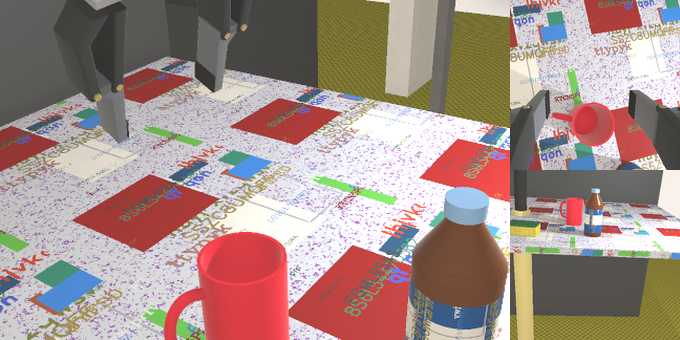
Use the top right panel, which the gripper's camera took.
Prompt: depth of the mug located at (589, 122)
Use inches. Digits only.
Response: 15.6

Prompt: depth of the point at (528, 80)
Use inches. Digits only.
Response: 15.0

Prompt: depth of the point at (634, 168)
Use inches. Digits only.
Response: 14.5

